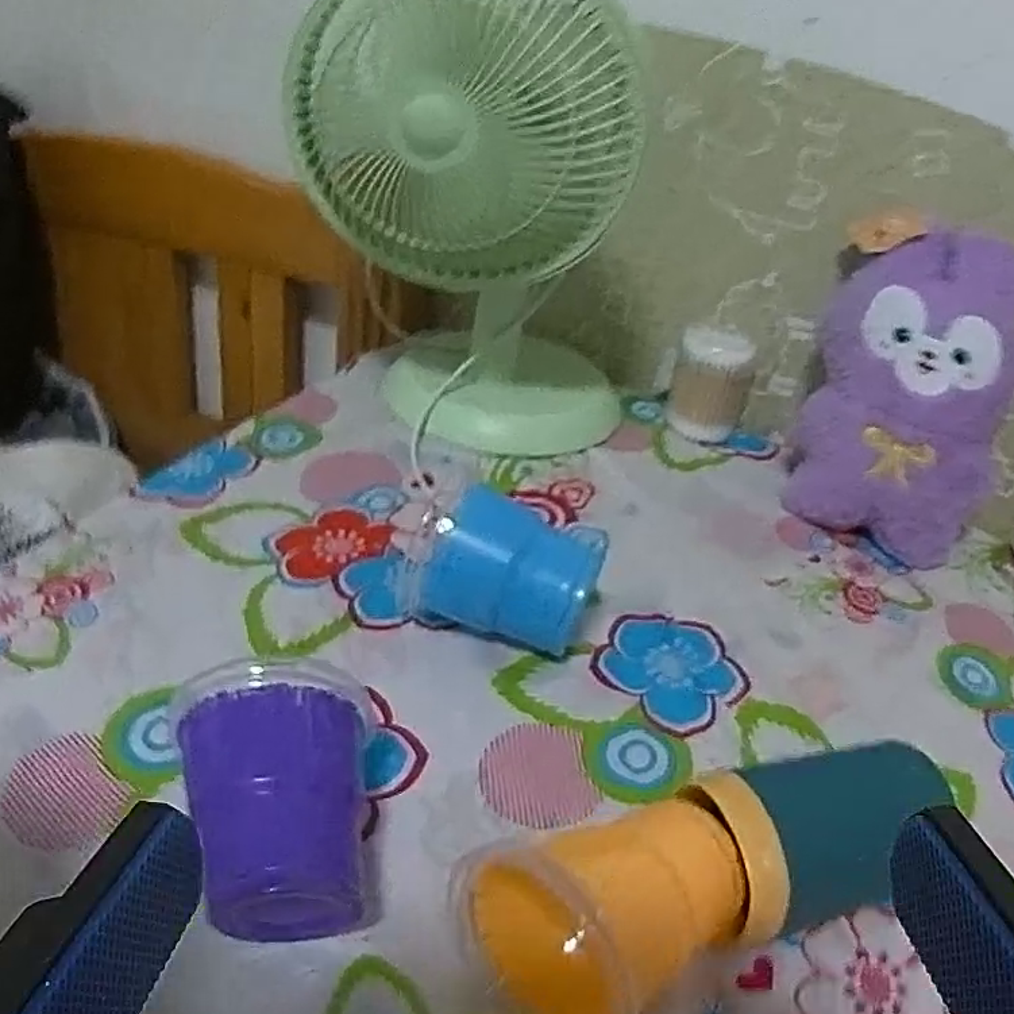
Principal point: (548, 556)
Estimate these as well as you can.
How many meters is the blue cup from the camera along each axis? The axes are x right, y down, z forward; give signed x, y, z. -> -0.022, -0.003, 0.367
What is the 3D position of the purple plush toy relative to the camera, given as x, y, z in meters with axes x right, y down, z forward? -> 0.234, -0.148, 0.462
